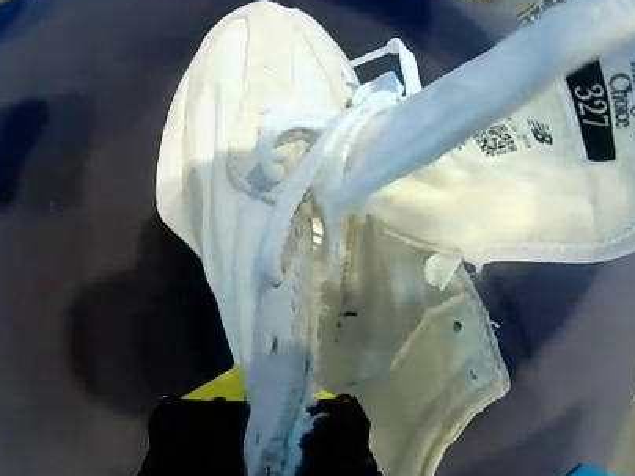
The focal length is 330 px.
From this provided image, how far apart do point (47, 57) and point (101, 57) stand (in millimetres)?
57

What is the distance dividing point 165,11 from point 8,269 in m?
0.240

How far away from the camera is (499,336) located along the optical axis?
0.840 ft

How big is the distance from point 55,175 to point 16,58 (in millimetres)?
138

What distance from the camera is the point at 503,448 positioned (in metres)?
0.258

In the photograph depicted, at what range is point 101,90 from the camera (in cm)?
18.9

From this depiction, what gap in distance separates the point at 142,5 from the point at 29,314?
266 mm

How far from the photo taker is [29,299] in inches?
6.55

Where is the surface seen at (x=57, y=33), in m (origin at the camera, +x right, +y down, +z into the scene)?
(-0.214, -0.181, 0.179)

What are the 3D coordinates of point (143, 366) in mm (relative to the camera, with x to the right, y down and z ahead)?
(-111, 87, 186)

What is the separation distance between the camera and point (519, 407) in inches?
10.38

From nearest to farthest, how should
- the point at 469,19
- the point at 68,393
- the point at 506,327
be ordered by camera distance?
the point at 68,393 → the point at 506,327 → the point at 469,19

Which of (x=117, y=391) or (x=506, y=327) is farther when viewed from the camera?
(x=506, y=327)

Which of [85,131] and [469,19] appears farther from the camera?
[469,19]

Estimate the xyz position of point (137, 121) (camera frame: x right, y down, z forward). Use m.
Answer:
(-0.122, -0.082, 0.195)

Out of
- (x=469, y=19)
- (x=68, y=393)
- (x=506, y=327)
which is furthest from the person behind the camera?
(x=469, y=19)

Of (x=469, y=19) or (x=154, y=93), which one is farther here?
(x=469, y=19)

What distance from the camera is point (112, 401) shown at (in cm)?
17.7

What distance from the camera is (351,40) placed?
241mm

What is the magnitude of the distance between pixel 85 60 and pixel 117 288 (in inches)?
7.19

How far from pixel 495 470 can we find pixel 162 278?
14.96 inches

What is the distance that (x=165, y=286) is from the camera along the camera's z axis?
194 mm

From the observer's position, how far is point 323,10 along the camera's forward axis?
0.779 feet
